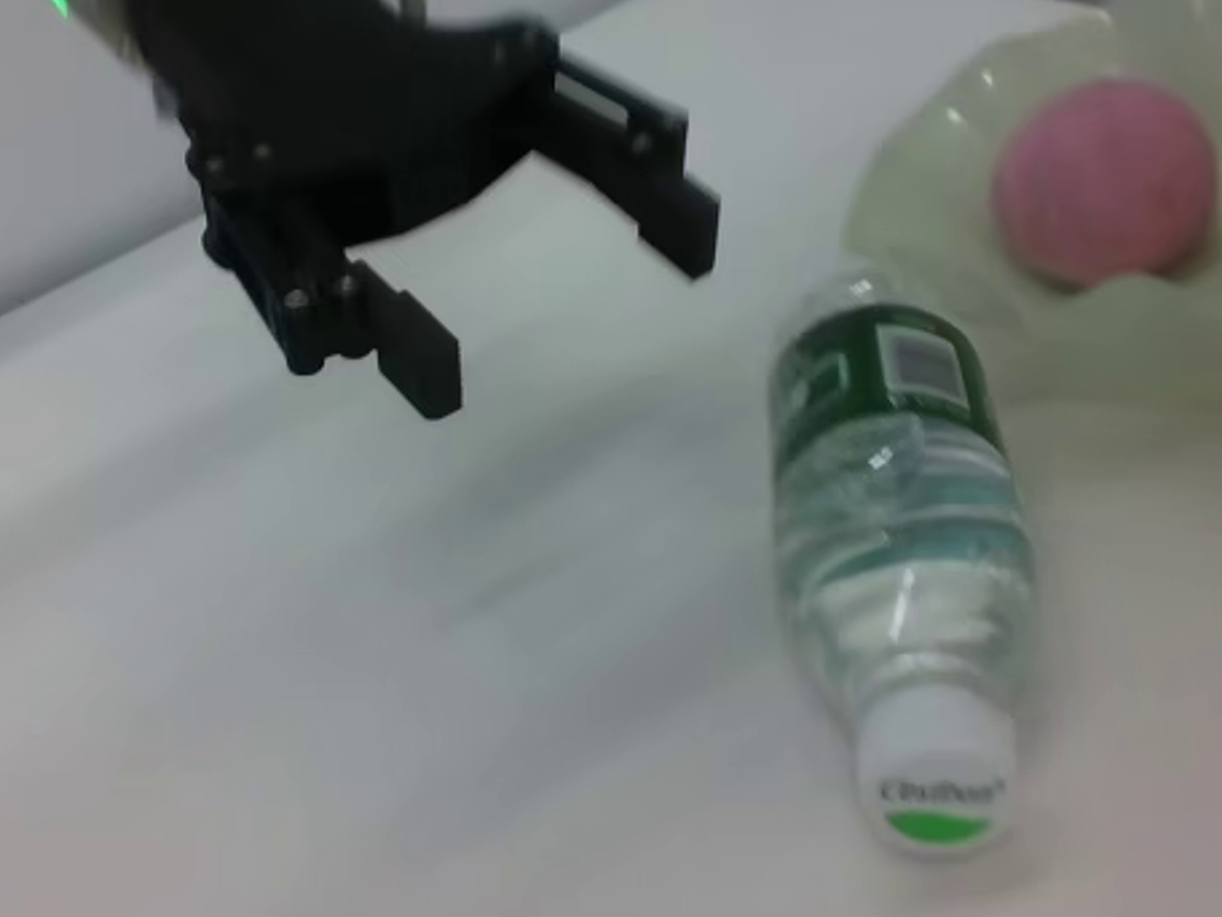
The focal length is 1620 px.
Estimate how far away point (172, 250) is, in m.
0.847
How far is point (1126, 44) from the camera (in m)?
0.555
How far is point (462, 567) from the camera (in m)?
0.510
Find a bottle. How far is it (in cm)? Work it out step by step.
Position in the image: (904, 494)
Opposite edges: (776, 580), (1036, 574)
Size in the image = sqrt((1036 - 776)^2 + (580 - 574)^2) = 260 px
Real size ≈ 5.8 cm
Distance = focal length * real size / size in the image = 1620 * 5.8 / 260 = 36.1 cm
